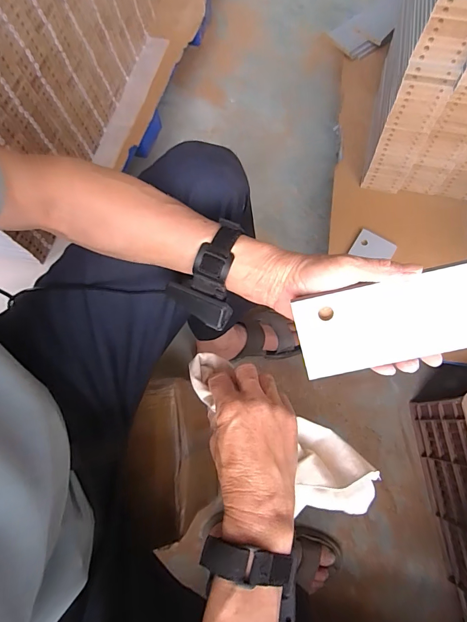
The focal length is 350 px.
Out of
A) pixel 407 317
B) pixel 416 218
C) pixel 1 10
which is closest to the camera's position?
pixel 407 317

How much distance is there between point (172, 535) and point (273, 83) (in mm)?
1180

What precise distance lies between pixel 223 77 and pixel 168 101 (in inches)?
7.56

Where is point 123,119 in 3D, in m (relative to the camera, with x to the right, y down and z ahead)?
(-0.256, -0.462, 0.883)

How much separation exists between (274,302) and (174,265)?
0.359ft

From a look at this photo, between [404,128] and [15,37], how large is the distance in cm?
66.1

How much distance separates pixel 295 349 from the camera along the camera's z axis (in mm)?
788

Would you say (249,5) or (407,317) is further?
(249,5)

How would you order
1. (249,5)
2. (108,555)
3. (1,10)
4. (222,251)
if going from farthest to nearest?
(249,5) > (1,10) > (108,555) > (222,251)

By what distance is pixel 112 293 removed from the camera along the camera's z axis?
0.419 meters

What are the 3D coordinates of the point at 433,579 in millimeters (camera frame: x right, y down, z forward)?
(384, 514, 641)

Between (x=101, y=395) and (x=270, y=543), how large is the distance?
280mm

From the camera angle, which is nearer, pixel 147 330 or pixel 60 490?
pixel 60 490

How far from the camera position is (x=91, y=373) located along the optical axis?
473 millimetres

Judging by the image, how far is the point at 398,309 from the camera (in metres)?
0.308

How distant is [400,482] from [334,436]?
43.5 centimetres

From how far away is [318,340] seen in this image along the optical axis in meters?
0.330

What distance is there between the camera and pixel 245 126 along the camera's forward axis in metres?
1.028

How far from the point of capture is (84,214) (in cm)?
34.6

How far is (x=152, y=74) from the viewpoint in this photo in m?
0.906

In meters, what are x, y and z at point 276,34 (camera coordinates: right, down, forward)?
(0.147, -0.911, 1.135)

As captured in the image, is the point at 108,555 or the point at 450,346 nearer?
the point at 450,346

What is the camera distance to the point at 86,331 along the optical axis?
454mm
